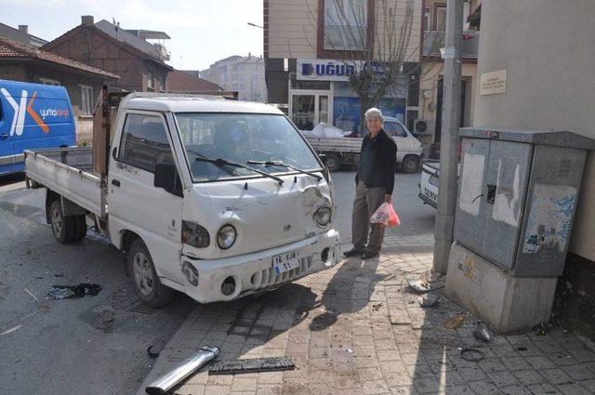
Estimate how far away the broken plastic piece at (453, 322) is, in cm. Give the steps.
Opposite edges: (444, 326), (465, 316)
Actual size: about 20.3 cm
Size in the image = sqrt((465 - 444)^2 + (326 - 316)^2) = 23 px
Focal length: about 500 px
Distance from the camera = focal length * actual size / size in the image = 500 * 20.3 / 23 = 441.3 cm
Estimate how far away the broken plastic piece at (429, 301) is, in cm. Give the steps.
Opposite edges: (420, 301), (439, 301)
Actual size: about 18.1 cm
Size in the image = 439 - 420 = 19 px
Distance from the camera = focal length * actual size / size in the image = 500 * 18.1 / 19 = 476.3 cm
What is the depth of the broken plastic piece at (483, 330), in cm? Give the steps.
Opposite edges: (474, 324), (490, 340)
Actual size: about 18.3 cm
Size in the image = sqrt((490 - 474)^2 + (340 - 324)^2) = 23 px
Distance from the camera = focal length * actual size / size in the image = 500 * 18.3 / 23 = 397.8 cm
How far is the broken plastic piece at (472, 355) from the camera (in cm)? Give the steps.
Opposite edges: (460, 353), (484, 357)
Actual size: about 18.5 cm
Size in the image = sqrt((484 - 460)^2 + (357 - 353)^2) = 24 px
Distance from the camera = focal length * actual size / size in the image = 500 * 18.5 / 24 = 385.4 cm
